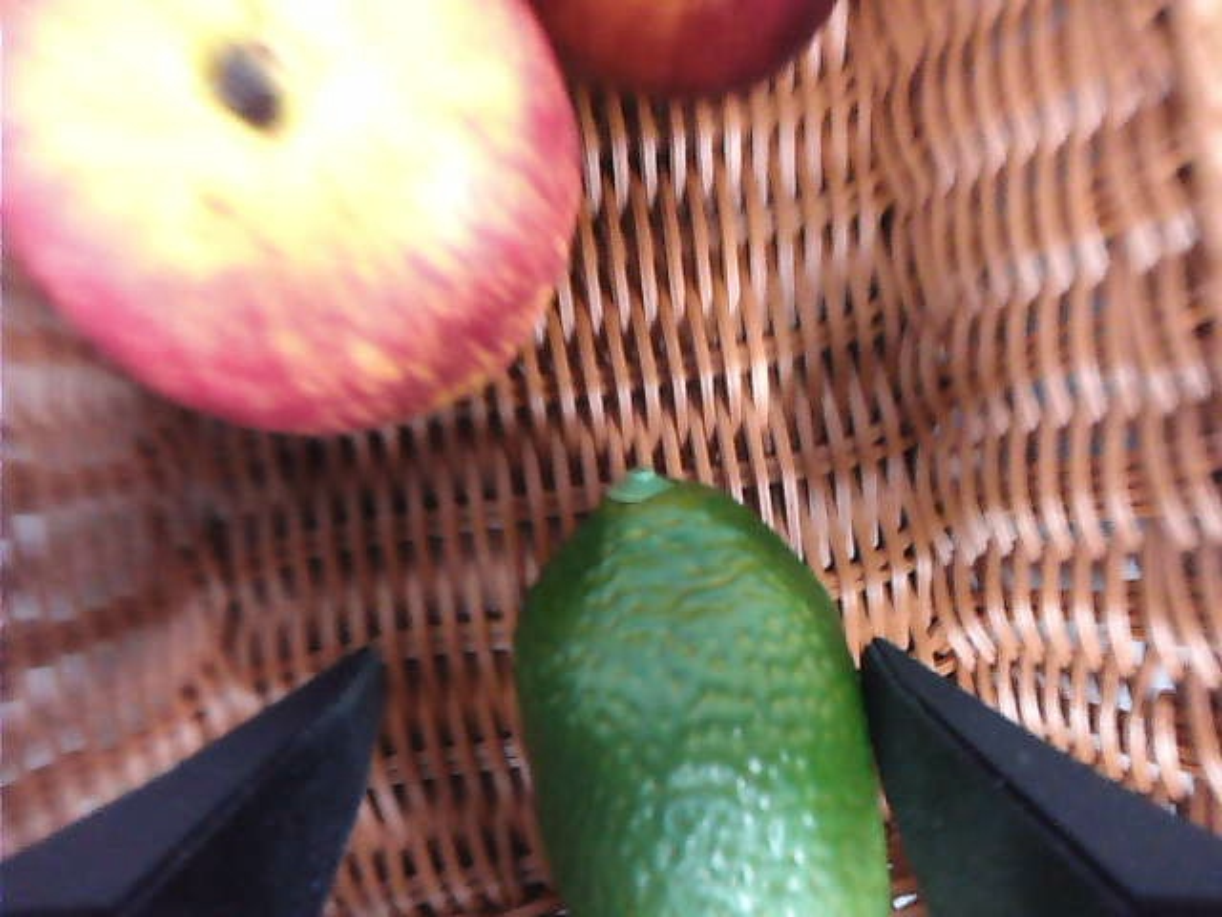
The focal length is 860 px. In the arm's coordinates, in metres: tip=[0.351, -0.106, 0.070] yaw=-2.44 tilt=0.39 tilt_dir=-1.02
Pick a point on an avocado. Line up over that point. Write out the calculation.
Avocado: at (697, 717)
Going straight down, the gripper lands at: (632, 667)
Error right in the picture: about 0.007 m
Error up in the picture: about -0.002 m
Picture right, in the arm's axes = (cos(yaw), sin(yaw)) = (cos(-2.44), sin(-2.44)) = (-0.764, -0.645)
Picture up, in the arm's axes = (-sin(yaw), cos(yaw)) = (0.645, -0.764)
Move = error right * picture right + error up * picture up = 0.007 * (-0.764, -0.645) + (-0.002) * (0.645, -0.764) = (-0.007, -0.003) m
New position = tip + move = (0.351, -0.106) + (-0.007, -0.003) = (0.344, -0.109) m
Distance to move = sqrt((-0.007)^2 + (-0.003)^2) = 0.008 m
Lined up before the move (within 0.02 m)? 0.008 < 0.02, so yes
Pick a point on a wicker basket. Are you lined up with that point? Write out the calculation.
Wicker basket: at (993, 383)
Going straight down, the gripper lands at: (632, 667)
Error right in the picture: about 0.064 m
Error up in the picture: about 0.043 m
Picture right, in the arm's axes = (cos(yaw), sin(yaw)) = (cos(-2.44), sin(-2.44)) = (-0.764, -0.645)
Picture up, in the arm's axes = (-sin(yaw), cos(yaw)) = (0.645, -0.764)
Move = error right * picture right + error up * picture up = 0.064 * (-0.764, -0.645) + 0.043 * (0.645, -0.764) = (-0.021, -0.074) m
New position = tip + move = (0.351, -0.106) + (-0.021, -0.074) = (0.330, -0.180) m
Distance to move = sqrt((-0.021)^2 + (-0.074)^2) = 0.077 m
Lined up (within 0.02 m)? 0.077 >= 0.02, so no
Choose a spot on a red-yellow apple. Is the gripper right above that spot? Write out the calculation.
Red-yellow apple: at (289, 191)
Going straight down, the gripper lands at: (632, 667)
Error right in the picture: about -0.038 m
Error up in the picture: about 0.058 m
Picture right, in the arm's axes = (cos(yaw), sin(yaw)) = (cos(-2.44), sin(-2.44)) = (-0.764, -0.645)
Picture up, in the arm's axes = (-sin(yaw), cos(yaw)) = (0.645, -0.764)
Move = error right * picture right + error up * picture up = -0.038 * (-0.764, -0.645) + 0.058 * (0.645, -0.764) = (0.066, -0.020) m
New position = tip + move = (0.351, -0.106) + (0.066, -0.020) = (0.417, -0.126) m
Distance to move = sqrt(0.066^2 + (-0.020)^2) = 0.069 m
Lined up (within 0.02 m)? 0.069 >= 0.02, so no
